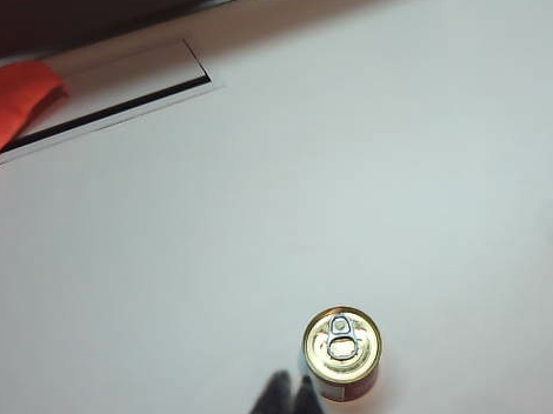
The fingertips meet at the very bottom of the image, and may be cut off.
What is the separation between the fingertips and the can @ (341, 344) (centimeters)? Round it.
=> approximately 28 cm
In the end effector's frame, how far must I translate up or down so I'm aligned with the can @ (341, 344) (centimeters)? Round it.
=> down by 19 cm
